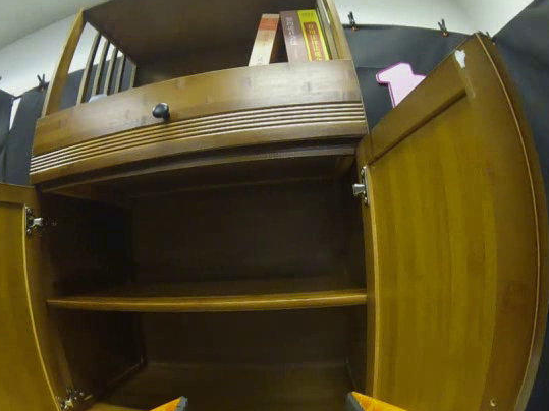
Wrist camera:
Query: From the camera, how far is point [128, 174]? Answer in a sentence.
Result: The camera is 18.3 inches from point [128, 174].
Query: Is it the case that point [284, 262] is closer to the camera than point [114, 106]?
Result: No.
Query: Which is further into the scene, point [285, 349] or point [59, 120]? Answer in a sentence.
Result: Point [285, 349] sits farther back.
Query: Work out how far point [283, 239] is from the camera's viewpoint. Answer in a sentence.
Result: I'd say 31.3 inches.
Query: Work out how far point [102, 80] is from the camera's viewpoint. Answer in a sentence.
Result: It's about 30.4 inches away.
